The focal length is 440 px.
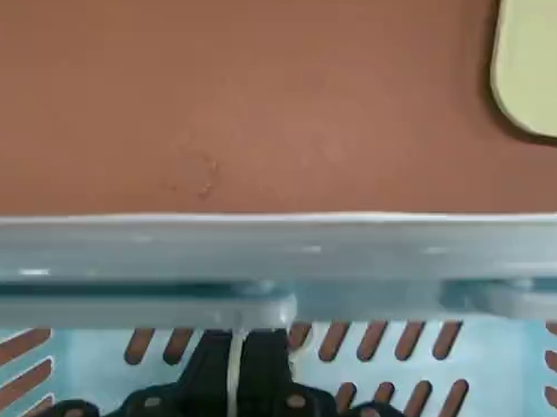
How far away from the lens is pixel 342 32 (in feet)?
0.801

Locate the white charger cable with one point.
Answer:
[233,397]

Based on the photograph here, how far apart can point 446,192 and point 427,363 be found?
0.325ft

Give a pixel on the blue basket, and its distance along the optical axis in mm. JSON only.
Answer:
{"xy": [99, 364], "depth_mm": 238}

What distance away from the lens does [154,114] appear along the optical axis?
0.239 m

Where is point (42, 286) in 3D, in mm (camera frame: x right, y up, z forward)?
(-40, -13, 72)

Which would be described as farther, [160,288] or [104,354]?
[104,354]

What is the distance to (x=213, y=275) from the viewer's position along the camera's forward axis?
0.069 m

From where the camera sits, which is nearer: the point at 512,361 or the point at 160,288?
the point at 160,288

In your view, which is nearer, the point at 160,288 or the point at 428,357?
the point at 160,288

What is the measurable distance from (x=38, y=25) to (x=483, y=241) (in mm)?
256

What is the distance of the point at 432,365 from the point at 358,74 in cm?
17.2

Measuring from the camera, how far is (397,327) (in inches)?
9.83

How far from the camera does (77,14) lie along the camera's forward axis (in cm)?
23.6

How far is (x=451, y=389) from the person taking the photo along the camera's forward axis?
0.251 m

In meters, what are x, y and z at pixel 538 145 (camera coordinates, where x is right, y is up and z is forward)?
(0.149, 0.036, 0.251)

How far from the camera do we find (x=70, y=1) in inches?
9.28

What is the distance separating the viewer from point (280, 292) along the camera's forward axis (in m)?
0.080

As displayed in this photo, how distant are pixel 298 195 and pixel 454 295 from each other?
0.165 metres
